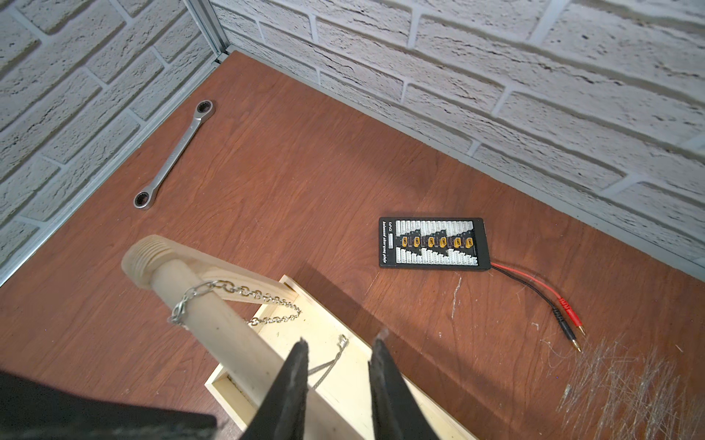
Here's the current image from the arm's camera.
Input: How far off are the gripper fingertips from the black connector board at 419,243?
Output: The black connector board at 419,243 lies roughly 26.9 centimetres from the fingertips.
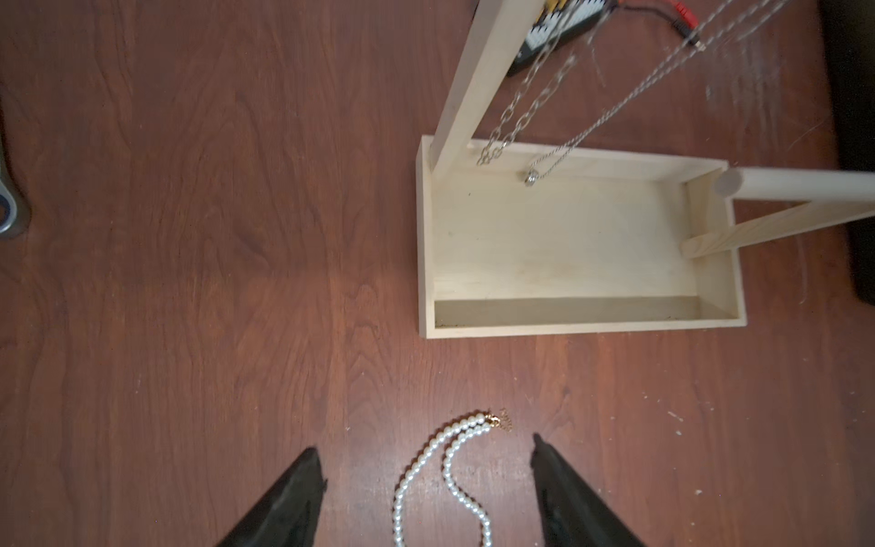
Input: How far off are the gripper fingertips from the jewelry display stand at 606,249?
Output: The jewelry display stand at 606,249 lies roughly 28.5 centimetres from the fingertips.
